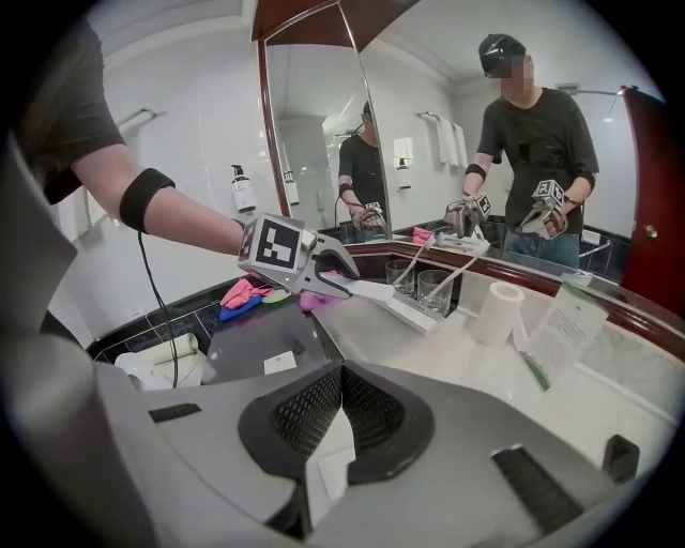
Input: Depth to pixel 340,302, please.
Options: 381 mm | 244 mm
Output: 381 mm
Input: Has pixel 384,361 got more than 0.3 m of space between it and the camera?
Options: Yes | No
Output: No
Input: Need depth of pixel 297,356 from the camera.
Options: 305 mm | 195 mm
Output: 305 mm
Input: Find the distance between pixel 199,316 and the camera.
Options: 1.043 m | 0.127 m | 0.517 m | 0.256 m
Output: 0.517 m
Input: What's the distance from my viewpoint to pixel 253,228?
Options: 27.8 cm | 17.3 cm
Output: 17.3 cm
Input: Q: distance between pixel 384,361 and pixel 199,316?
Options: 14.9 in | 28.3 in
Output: 28.3 in
